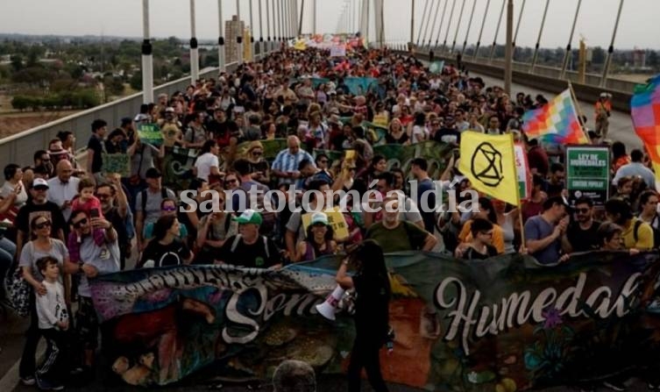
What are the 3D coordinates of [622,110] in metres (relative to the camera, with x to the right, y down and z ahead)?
(11.55, -3.35, 38.66)

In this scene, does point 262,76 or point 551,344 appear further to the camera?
point 262,76

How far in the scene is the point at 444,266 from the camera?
7543 mm

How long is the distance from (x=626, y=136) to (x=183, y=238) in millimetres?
26506

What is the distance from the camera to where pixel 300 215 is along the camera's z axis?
926 cm

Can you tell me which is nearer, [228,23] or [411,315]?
[411,315]

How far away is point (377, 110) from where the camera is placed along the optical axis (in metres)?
21.3

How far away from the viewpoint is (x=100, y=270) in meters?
8.04

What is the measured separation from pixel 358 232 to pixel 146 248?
6.98ft

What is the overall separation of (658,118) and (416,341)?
3540 millimetres

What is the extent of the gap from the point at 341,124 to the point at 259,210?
22.5ft

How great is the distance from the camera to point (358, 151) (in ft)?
43.8

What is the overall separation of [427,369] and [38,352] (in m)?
3.46

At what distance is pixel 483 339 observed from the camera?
7.59 m

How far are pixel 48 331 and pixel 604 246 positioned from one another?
4539mm

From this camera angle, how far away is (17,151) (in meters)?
16.7

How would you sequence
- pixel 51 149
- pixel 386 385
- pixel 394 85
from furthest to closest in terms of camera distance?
pixel 394 85
pixel 51 149
pixel 386 385

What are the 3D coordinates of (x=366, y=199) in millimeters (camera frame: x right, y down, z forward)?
(363, 35, 9648)

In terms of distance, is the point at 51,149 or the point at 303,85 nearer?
the point at 51,149

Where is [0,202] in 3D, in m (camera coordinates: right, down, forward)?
(-3.58, 0.07, 10.66)

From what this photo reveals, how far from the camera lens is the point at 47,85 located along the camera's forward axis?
66750 mm

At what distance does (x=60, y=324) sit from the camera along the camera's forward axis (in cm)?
767

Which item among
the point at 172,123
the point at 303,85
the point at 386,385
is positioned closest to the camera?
the point at 386,385
